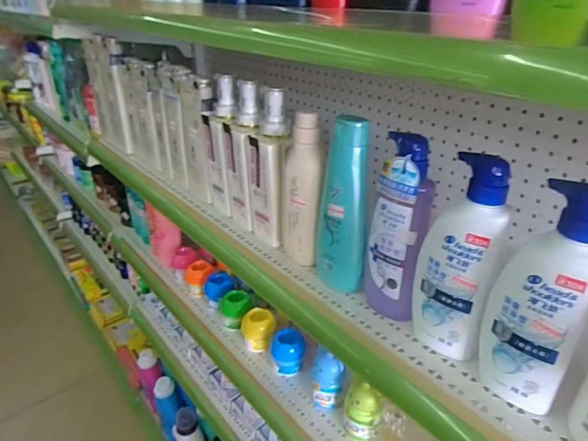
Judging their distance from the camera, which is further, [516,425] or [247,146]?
[247,146]

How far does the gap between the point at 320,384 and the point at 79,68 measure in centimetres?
107.6

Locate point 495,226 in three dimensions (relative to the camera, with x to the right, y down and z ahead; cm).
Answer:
(18.3, 0.5, 35.9)

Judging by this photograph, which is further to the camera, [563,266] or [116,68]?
[116,68]

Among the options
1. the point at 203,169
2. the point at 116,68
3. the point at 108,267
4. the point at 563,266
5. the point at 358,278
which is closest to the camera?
the point at 563,266

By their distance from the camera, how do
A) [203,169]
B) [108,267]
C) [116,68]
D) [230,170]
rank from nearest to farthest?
[230,170]
[203,169]
[116,68]
[108,267]

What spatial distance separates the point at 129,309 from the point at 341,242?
3.888ft

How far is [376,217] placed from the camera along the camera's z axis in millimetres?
460

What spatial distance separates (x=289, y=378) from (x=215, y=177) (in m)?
0.40

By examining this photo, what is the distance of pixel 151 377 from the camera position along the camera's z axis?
1.55 metres

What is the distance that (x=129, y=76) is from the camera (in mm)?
938

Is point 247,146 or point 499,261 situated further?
point 247,146

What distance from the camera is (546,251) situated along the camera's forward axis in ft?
1.04

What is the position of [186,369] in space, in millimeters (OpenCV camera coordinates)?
(-311, 437, 1233)

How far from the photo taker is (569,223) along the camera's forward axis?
30.6 centimetres

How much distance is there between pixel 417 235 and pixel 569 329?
0.551 feet

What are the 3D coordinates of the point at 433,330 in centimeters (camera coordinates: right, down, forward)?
(15.2, 12.0, 43.8)

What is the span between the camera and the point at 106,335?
2.01 metres

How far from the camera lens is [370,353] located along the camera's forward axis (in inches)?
18.10

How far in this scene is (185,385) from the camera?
4.101ft

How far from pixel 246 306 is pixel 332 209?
45.7 centimetres

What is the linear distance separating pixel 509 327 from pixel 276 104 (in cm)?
40.7

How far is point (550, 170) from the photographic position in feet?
1.85
